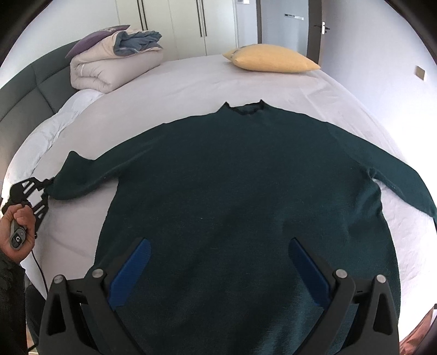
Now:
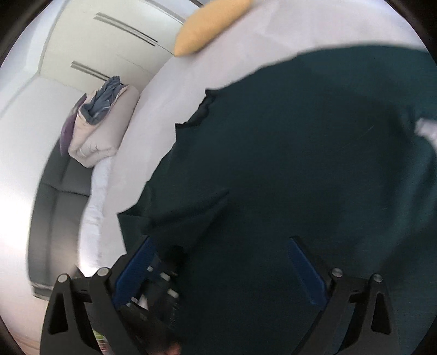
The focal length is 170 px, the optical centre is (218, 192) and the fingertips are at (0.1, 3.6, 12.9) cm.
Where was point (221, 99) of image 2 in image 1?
[268, 113]
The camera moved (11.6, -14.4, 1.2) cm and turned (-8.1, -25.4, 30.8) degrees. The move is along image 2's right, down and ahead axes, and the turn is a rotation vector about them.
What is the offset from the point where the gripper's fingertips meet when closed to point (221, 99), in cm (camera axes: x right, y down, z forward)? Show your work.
In image 1: (268, 113)
Lens distortion: too large to triangulate
Depth ≈ 24.1 cm
Right of the camera ≈ 0.5 cm
Down from the camera ≈ -14.7 cm
From the fingertips = (right, down, depth) - fingertips = (0.5, -14.7, 24.1) - (0.1, 3.6, 12.9) = (0.4, -18.3, 11.2) cm
Is that point where the fingertips would close? no
